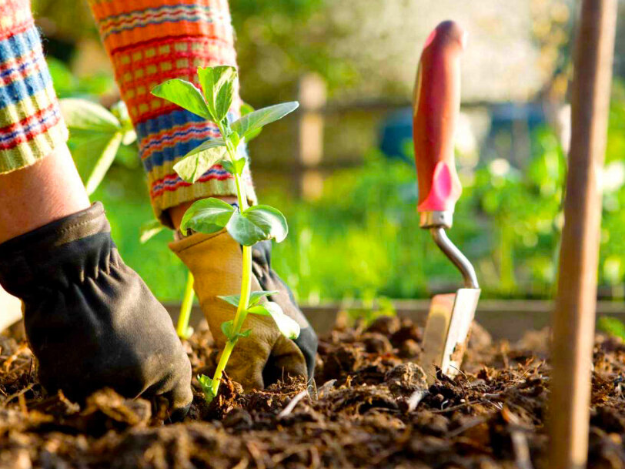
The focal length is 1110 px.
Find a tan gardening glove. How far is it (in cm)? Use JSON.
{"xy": [265, 334], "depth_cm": 84.3}
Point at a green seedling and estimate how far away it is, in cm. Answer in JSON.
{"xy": [221, 209], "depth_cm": 74.1}
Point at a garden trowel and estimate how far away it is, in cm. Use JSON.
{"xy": [440, 192], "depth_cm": 92.1}
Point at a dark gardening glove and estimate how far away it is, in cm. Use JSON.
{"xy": [92, 313], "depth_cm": 73.1}
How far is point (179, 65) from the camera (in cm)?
89.0
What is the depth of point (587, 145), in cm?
55.9
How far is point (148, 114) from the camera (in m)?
0.893
